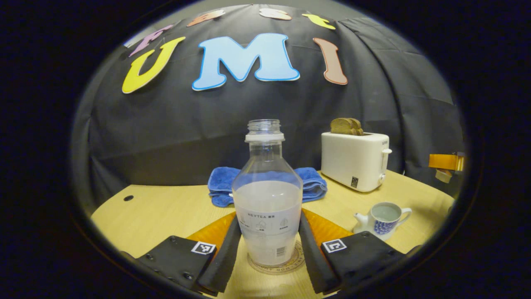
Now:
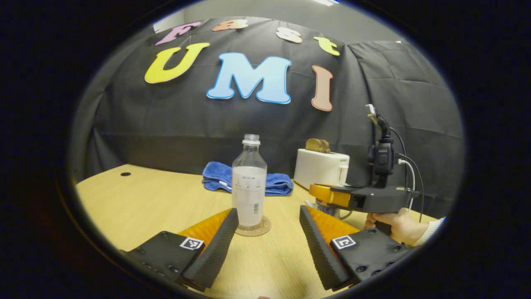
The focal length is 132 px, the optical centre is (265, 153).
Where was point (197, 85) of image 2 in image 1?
[179, 81]
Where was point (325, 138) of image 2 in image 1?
[351, 116]
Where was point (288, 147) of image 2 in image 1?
[308, 132]
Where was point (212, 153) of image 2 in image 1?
[215, 156]
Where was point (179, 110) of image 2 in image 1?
[167, 113]
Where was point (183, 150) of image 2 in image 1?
[181, 159]
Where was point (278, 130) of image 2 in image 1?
[292, 114]
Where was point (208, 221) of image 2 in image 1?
on the gripper
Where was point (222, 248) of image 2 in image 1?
on the gripper
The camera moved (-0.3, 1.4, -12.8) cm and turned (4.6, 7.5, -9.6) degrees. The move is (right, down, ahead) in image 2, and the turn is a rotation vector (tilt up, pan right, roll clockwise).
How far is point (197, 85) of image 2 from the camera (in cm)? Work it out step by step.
In image 1: (179, 81)
Lens distortion: too large to triangulate
Depth by eye ~ 46.6 cm
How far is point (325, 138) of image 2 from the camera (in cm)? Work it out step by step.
In image 1: (351, 116)
Lens distortion: too large to triangulate
Depth by eye ~ 58.2 cm
